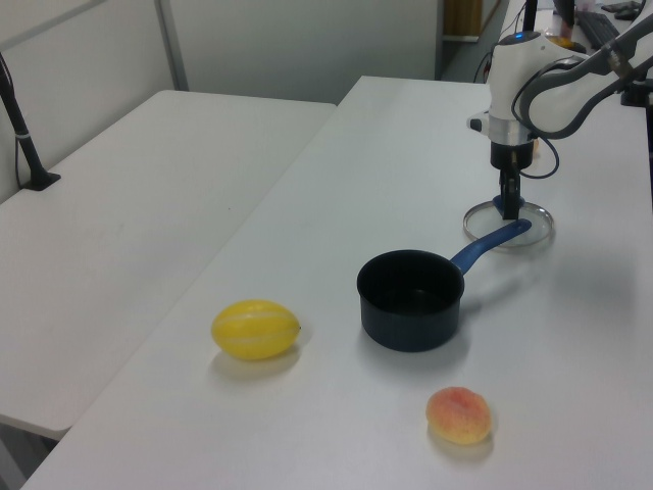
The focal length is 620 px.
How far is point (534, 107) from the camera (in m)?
0.951
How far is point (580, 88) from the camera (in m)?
0.912
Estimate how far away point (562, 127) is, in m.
0.945
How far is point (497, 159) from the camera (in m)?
1.133
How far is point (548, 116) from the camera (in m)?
0.943
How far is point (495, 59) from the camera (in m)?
1.041
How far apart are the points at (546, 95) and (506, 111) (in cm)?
13.3
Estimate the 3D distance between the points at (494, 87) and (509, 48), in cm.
7.2
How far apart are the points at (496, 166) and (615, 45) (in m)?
0.316
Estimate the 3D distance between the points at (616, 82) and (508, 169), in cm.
27.0
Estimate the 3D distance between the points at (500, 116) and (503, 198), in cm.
16.7
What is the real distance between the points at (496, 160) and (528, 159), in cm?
5.5
